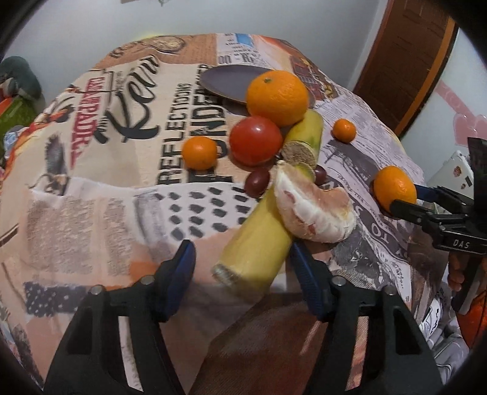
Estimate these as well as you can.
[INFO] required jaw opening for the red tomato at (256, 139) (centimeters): 4.9
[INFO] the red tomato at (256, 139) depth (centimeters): 15.6
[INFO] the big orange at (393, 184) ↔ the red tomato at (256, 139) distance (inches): 6.2
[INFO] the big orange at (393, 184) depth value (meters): 0.156
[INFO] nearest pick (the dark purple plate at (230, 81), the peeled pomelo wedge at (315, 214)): peeled pomelo wedge
